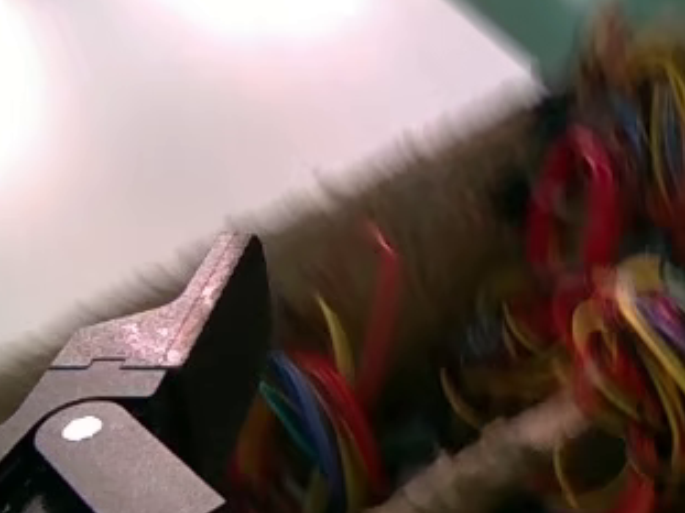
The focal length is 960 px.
Pixel <584, 498> is at a depth of 30.7 cm.
Along the camera's viewing axis, pixel <516, 271> is 37.9 cm out.
Pixel <523, 210> lies at roughly 37.1 cm from the camera.
The range from the camera to pixel <558, 97> is 34.0 cm.
Relative to the camera, pixel <547, 181> sits at a depth of 34.2 cm.
The distance of pixel <516, 271> from pixel <547, 181> is about 5.0 cm.
From where the picture was taken, pixel <280, 496> is about 32.7 cm away.
